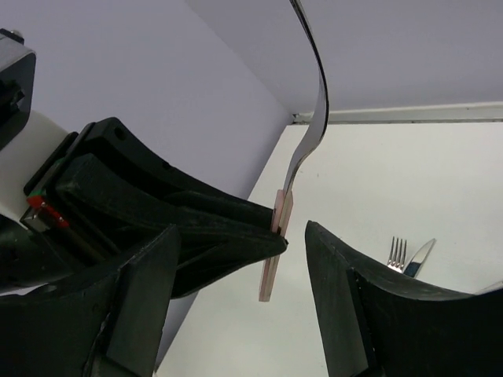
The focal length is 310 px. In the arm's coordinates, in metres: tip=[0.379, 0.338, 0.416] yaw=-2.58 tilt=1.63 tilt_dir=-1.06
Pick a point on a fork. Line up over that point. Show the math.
Fork: at (398, 247)
Going straight down, the gripper lands: below the image
Error right in the image ≈ -0.003 m
Error up in the image ≈ 0.184 m
Image right, in the arm's axes = (cos(yaw), sin(yaw)) = (cos(-2.58), sin(-2.58)) = (-0.846, -0.533)
Image up, in the arm's axes = (-sin(yaw), cos(yaw)) = (0.533, -0.846)
Move = error right × image right + error up × image up = -0.003 × (-0.846, -0.533) + 0.184 × (0.533, -0.846) = (0.101, -0.154) m
New position = tip + move = (0.379, 0.338) + (0.101, -0.154) = (0.480, 0.184) m
Distance to move = √(0.101² + (-0.154)²) = 0.184 m
Lined up before moving (within 0.02 m)? 0.184 ≥ 0.02, so no
